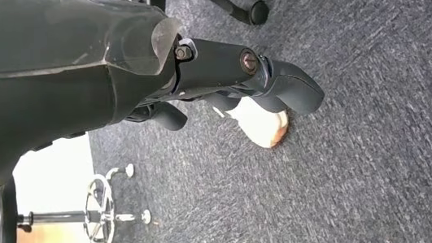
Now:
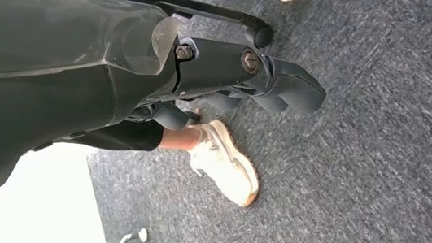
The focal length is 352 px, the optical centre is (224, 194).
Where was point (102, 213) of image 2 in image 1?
[92, 141]
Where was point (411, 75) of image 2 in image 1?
[405, 67]
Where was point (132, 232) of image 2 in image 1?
[119, 166]
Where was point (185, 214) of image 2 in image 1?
[172, 157]
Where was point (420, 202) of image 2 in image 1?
[385, 191]
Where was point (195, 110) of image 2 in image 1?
hidden
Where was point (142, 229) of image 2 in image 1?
[130, 164]
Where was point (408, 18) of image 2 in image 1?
[417, 6]
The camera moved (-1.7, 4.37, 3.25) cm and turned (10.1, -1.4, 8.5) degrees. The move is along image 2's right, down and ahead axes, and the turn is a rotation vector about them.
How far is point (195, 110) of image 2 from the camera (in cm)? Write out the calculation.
In image 1: hidden, so can't triangulate
Depth by eye: about 105.8 cm
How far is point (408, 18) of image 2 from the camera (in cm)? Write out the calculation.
In image 1: (417, 6)
Lens distortion: small
Without the rotation = (417, 6) rotated by (-10.1, 1.4, -8.5) degrees = (389, 53)
Parallax in y = 53 - 18 = 35 px
Pixels from centre = 53 - 194 = -141 px
Depth = (focal length * move down - pixels from centre * move ahead) / parallax = (352 * 4.37 - (-141) * 3.25) / 35 = (1538.24 - (-458.25)) / 35 = 1996.49 / 35 = 57.0 cm
